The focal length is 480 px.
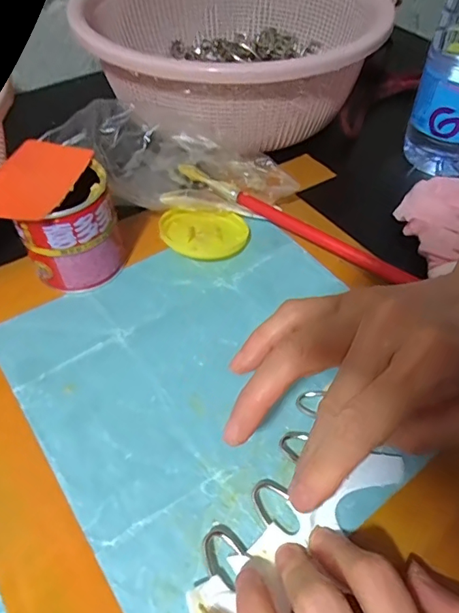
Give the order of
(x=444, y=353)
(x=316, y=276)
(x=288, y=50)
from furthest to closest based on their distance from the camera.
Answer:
(x=288, y=50) → (x=316, y=276) → (x=444, y=353)

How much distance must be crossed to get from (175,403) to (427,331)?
0.513ft

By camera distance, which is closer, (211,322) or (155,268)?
(211,322)

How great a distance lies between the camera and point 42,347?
31.5cm

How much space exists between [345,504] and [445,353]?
0.345 ft

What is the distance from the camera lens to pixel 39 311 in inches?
13.18

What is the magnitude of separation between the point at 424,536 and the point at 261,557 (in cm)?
8.2

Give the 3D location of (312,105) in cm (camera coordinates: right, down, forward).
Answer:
(6.9, -16.7, 40.1)

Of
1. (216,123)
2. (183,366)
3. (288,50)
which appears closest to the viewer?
(183,366)

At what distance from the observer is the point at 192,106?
393 millimetres

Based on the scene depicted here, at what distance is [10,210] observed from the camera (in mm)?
287

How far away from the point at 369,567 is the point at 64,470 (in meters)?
0.16

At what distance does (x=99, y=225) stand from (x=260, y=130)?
17.5 centimetres

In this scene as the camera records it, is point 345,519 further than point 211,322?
No

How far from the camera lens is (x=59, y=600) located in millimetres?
220

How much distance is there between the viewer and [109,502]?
9.81 inches

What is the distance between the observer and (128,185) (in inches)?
15.04

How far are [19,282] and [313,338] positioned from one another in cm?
23.7

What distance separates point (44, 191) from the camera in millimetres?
304

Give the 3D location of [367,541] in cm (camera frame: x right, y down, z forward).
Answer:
(6.8, 11.6, 23.1)

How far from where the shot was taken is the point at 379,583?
0.612 feet

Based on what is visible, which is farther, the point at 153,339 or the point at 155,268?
the point at 155,268

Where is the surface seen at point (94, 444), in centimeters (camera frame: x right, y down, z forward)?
(-7.6, 7.7, 27.1)
